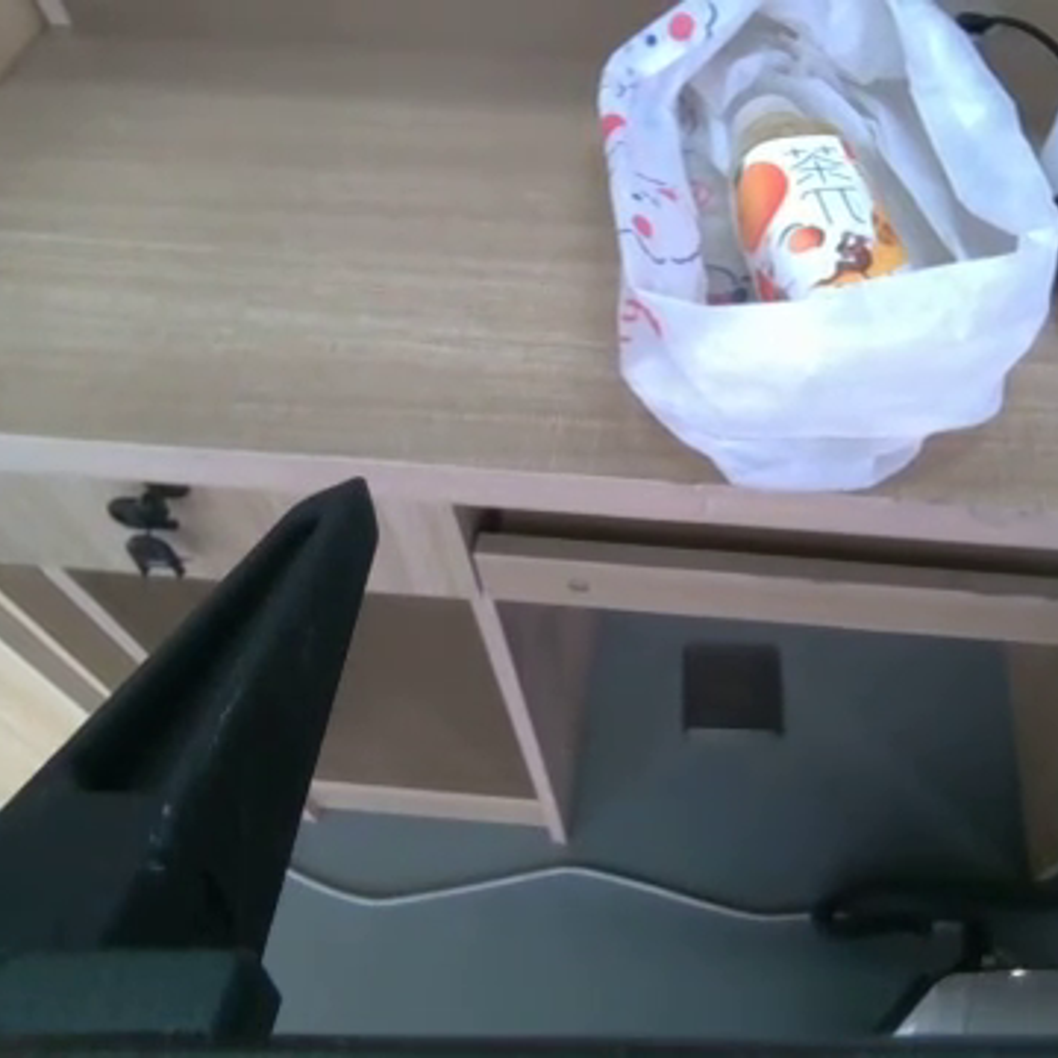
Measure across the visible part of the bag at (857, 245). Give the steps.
Real size ≈ 17.3 cm
Endpoints: (621, 245), (1056, 245)
Apparent size = 1056 - 621 = 435 px
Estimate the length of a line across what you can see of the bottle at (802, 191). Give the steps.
Real size ≈ 5.9 cm
Endpoints: (736, 214), (862, 172)
Apparent size = sqrt((862 - 736)^2 + (214 - 172)^2) = 133 px
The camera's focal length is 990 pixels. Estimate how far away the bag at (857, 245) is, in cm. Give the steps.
Depth = focal length * real size / apparent size = 990 * 17.3 / 435 = 39.4 cm
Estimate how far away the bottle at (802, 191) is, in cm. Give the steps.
Depth = focal length * real size / apparent size = 990 * 5.9 / 133 = 43.9 cm
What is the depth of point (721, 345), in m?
0.361
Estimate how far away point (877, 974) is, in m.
0.973
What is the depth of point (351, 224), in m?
0.511
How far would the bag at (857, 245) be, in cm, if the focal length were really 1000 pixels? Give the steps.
Depth = focal length * real size / apparent size = 1000 * 17.3 / 435 = 39.8 cm
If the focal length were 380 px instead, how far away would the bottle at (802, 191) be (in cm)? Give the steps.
Depth = focal length * real size / apparent size = 380 * 5.9 / 133 = 16.9 cm
